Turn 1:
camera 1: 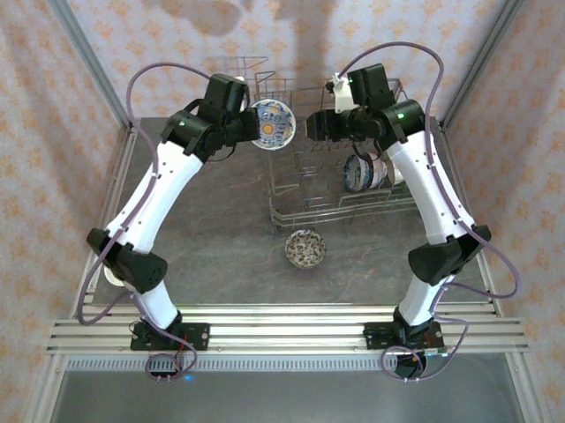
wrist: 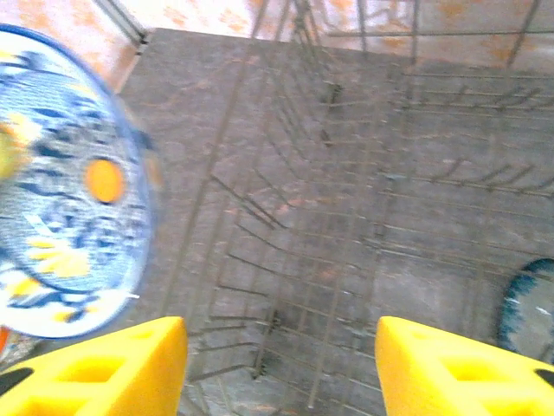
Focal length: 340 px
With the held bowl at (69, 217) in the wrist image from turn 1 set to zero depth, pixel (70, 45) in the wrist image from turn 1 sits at 48.4 cm.
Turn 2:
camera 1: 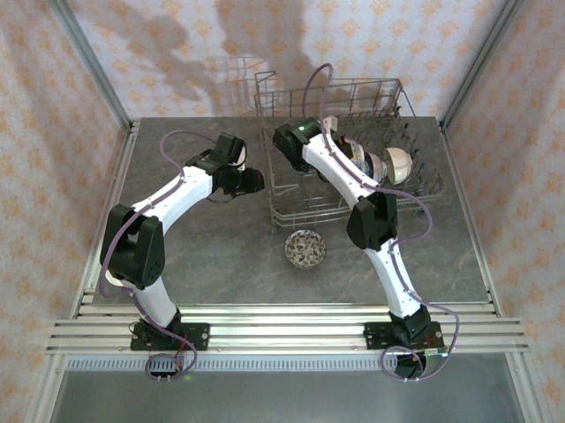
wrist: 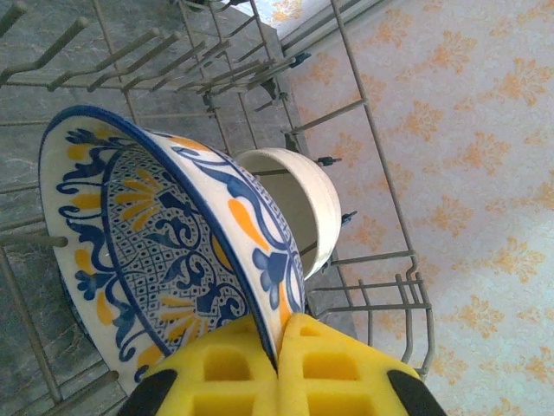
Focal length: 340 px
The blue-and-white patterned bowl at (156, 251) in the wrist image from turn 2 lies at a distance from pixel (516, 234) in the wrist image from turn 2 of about 45.2 cm.
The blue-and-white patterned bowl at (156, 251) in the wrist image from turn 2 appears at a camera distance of 15.5 cm.
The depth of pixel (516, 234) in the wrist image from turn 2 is 42.9 cm.
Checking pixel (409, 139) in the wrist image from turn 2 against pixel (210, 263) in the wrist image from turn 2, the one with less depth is pixel (210, 263) in the wrist image from turn 2.
